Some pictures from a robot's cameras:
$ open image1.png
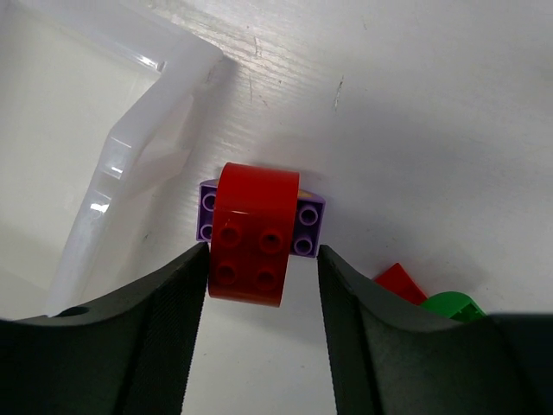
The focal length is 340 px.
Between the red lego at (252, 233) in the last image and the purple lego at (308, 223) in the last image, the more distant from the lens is the purple lego.
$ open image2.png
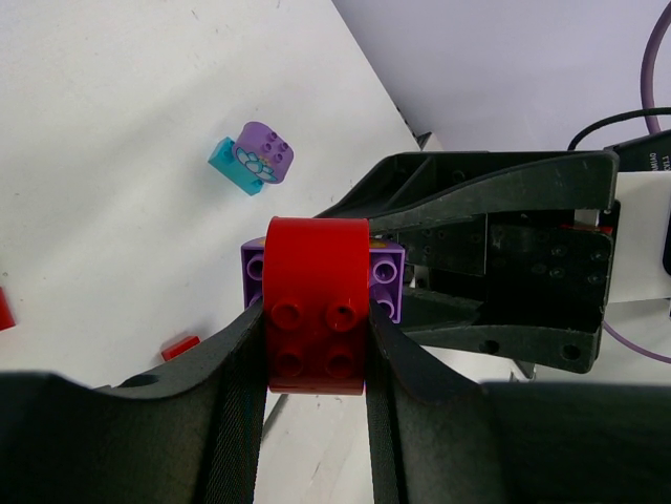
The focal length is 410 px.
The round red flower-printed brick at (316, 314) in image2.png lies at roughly 12 cm from the camera.
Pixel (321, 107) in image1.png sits 17 cm from the camera.
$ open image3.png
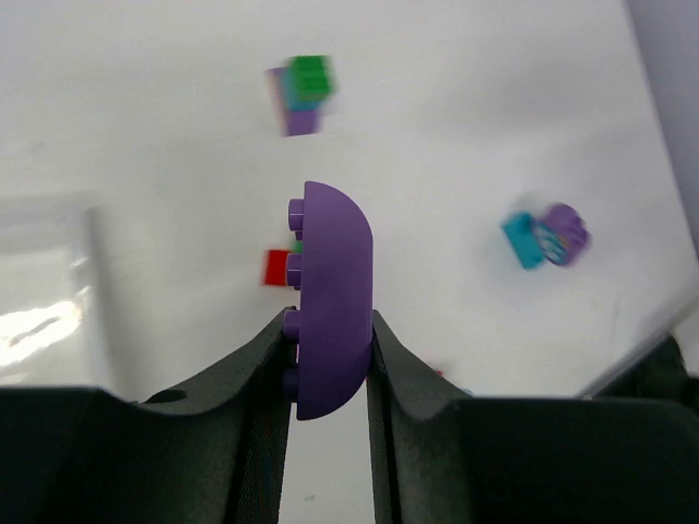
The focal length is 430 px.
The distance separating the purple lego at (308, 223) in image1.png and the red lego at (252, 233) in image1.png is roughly 4 cm.
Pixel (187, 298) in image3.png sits 35 cm from the camera.
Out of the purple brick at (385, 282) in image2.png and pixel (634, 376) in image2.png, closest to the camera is the purple brick at (385, 282) in image2.png.
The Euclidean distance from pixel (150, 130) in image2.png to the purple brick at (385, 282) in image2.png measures 36 cm.
